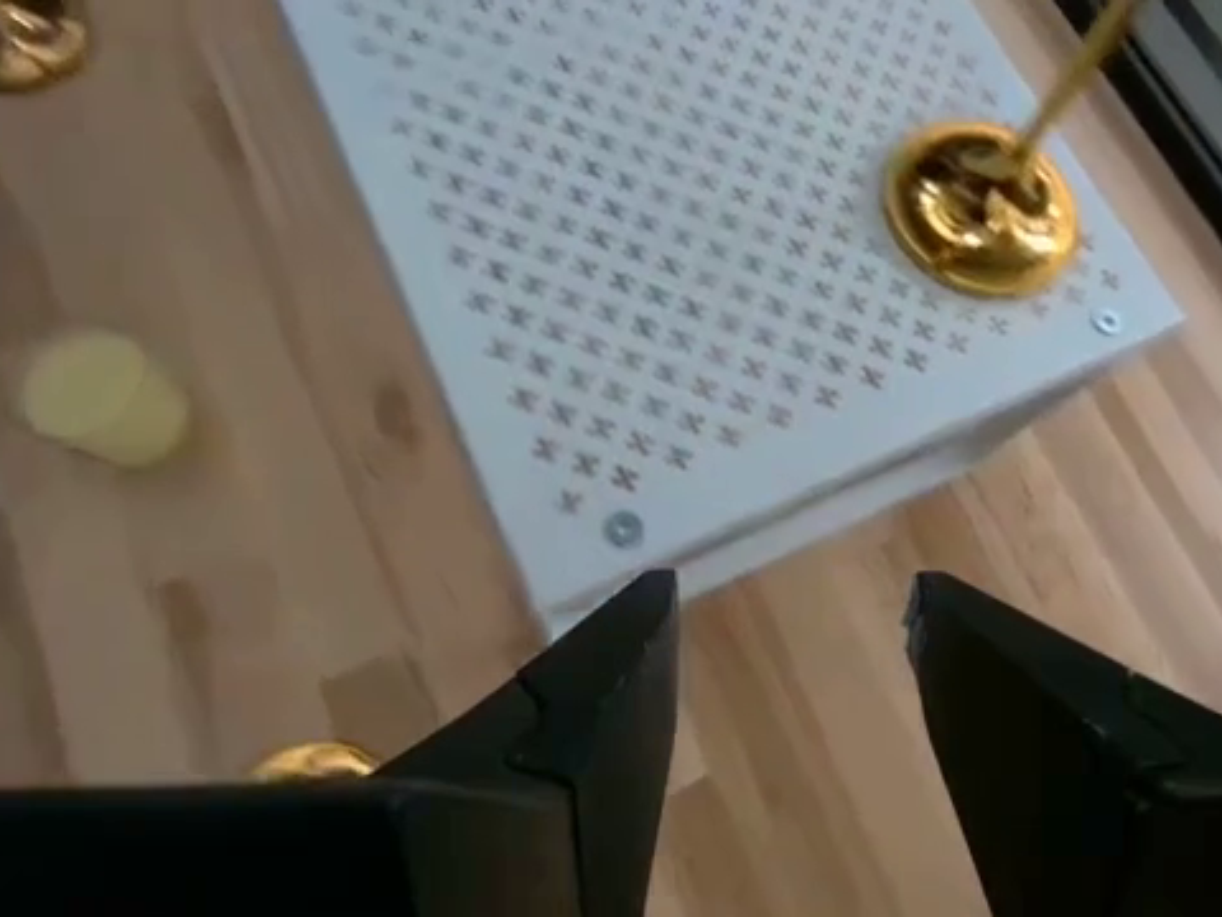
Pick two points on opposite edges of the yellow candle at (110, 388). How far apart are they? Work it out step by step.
True size ≈ 4.8 cm
Edge pixels: (85, 452), (131, 339)
Apparent size = √((131 - 85)² + (452 - 339)²) = 122 px
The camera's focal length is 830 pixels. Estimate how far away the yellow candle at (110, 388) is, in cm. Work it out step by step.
Distance = focal length × true size / apparent size = 830 × 4.8 / 122 = 32.7 cm
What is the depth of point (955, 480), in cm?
41.4
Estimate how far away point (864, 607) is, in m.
0.385
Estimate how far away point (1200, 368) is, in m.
0.461
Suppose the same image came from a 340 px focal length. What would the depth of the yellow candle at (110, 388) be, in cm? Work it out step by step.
Distance = focal length × true size / apparent size = 340 × 4.8 / 122 = 13.4 cm
